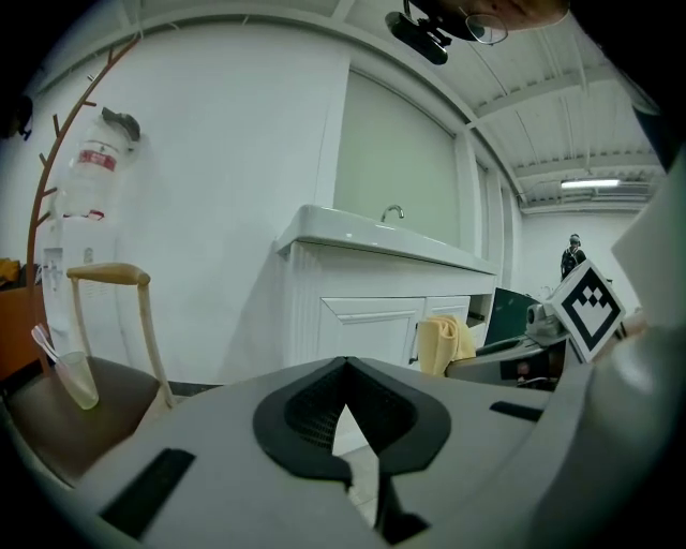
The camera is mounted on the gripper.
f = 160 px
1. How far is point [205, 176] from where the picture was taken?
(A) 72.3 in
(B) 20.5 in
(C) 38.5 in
B
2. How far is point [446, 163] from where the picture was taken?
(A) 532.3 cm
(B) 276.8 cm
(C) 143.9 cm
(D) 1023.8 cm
C
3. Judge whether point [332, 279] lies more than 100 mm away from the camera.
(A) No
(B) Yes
B
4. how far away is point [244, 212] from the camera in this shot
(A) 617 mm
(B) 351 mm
A
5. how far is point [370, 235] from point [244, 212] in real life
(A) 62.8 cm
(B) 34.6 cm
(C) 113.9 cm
A
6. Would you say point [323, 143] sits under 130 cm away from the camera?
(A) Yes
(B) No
A
